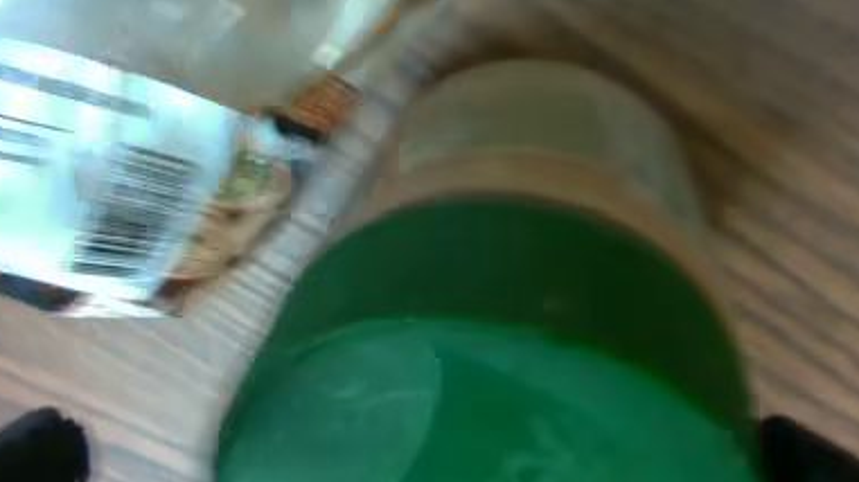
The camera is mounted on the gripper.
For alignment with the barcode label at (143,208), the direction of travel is left.
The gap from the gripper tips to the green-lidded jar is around 2.2 cm.
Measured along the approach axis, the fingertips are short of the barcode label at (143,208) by 3.5 cm.
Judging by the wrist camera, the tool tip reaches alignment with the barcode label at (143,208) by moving up.
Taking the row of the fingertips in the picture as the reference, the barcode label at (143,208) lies above it.
